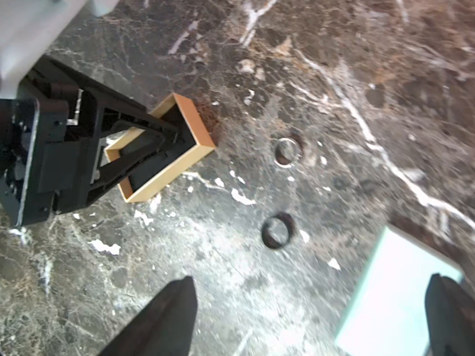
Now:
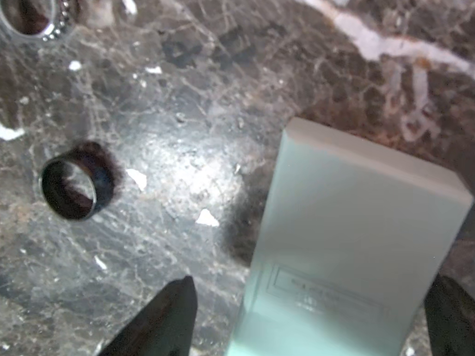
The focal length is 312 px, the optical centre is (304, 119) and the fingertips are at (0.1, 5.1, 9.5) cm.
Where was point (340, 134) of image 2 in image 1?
[407, 234]
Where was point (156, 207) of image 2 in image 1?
[309, 253]
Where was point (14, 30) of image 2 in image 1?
[269, 159]
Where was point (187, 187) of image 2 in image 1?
[328, 245]
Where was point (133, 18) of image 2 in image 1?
[324, 166]
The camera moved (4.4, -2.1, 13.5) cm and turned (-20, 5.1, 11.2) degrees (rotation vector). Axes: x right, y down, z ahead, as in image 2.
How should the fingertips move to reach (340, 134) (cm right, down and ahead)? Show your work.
Match in image 1: (407, 234)
Lens distortion: small, but non-square pixels can throw off triangulation
Depth by eye ≈ 8.8 cm
Right of the camera = (x − centre x) × depth ÷ focal length = (340 − 304) × 8.8 ÷ 312 = 1.0 cm
Down from the camera = (y − centre y) × depth ÷ focal length = (134 − 119) × 8.8 ÷ 312 = 0.4 cm
From the fingertips = (right, down, depth) − fingertips = (1.0, 0.4, 8.8) − (0.1, 5.1, 9.5) = (0.9, -4.7, -0.7) cm
Between the fingers? no
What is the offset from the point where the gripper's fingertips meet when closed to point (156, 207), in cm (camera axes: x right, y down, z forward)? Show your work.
Match in image 1: (309, 253)
Lens distortion: small
With the camera's turn undone = (309, 253) rotated by (20, -5.1, -11.2) degrees = (296, 137)
Disparity in x = 296 − 156 = 140 px
Pixels from centre = 296 − 304 = -8 px
Depth = (focal length × move right − pixels from centre × move ahead) ÷ disparity = (312 × 4.4 − (-8) × 13.5) ÷ 140 = (1372.8 − (-108)) ÷ 140 = 1480.8 ÷ 140 = 10.6 cm
Right of the camera ≈ -5.1 cm
Down from the camera ≈ 2.8 cm
From the fingertips = (right, down, depth) − fingertips = (-5.1, 2.8, 10.6) − (0.1, 5.1, 9.5) = (-5.2, -2.3, 1.1) cm
Between the fingers? no
